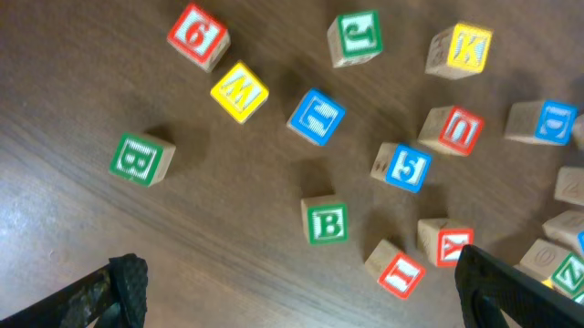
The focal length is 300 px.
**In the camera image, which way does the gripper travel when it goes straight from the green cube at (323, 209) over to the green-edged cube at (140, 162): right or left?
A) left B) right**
A) left

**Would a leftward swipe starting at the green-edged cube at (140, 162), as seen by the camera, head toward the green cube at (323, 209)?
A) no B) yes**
A) no

